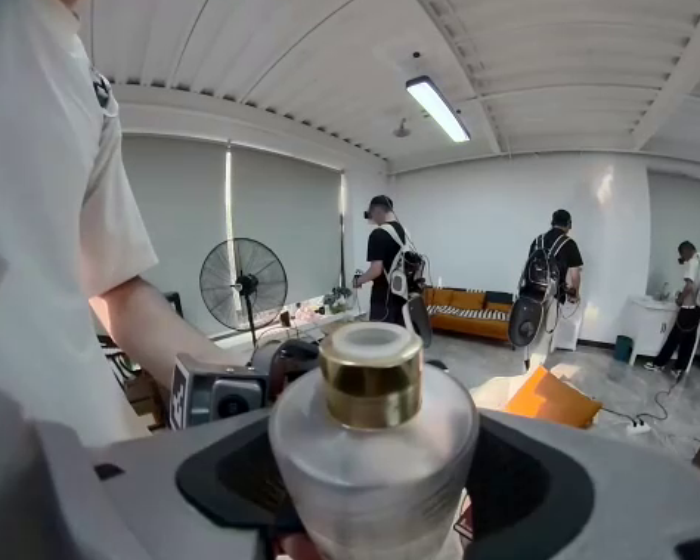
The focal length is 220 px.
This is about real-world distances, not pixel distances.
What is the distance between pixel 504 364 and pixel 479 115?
2.87m

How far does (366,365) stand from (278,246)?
307.1 centimetres

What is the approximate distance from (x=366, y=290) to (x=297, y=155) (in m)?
2.37

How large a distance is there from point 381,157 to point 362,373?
447.3 cm

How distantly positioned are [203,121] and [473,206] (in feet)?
12.52

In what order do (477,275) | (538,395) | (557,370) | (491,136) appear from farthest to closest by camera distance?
(477,275)
(491,136)
(557,370)
(538,395)

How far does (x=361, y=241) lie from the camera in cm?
383.5

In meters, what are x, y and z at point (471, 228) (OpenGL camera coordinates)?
(1.959, 0.878, -3.295)

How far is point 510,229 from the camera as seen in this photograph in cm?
287.8

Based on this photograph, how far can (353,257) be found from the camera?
3805 millimetres

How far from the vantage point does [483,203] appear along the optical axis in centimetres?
311.5

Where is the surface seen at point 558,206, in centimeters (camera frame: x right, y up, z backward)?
(290.9, 113.8, -233.5)

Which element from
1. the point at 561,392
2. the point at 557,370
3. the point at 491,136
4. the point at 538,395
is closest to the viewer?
the point at 561,392

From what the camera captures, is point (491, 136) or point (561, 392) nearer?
point (561, 392)

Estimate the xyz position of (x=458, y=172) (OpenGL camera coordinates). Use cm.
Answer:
(177.0, 184.9, -332.7)

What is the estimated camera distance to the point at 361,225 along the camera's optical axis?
150.32 inches

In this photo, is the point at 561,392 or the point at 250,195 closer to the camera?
the point at 561,392

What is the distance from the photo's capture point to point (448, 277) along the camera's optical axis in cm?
365.7

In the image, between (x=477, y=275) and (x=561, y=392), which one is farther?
(x=477, y=275)

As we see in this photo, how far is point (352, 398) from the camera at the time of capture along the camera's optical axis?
71 mm

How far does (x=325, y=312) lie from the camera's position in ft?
10.96

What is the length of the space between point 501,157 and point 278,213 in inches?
134.44

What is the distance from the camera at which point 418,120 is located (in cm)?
252.1
